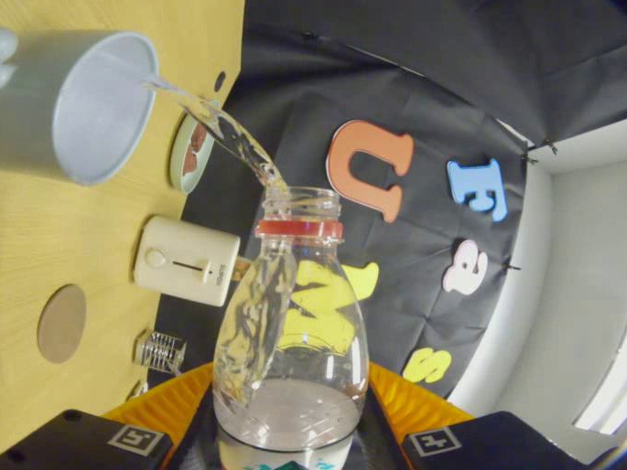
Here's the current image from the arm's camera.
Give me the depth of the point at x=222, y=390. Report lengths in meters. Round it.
about 0.09 meters
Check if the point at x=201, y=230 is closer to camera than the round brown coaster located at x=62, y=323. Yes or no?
no
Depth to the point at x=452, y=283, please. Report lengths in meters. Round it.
about 1.10 meters
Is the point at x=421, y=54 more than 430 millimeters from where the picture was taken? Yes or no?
yes
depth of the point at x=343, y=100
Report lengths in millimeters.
about 877 millimeters
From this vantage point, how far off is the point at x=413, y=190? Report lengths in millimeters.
about 1001 millimeters
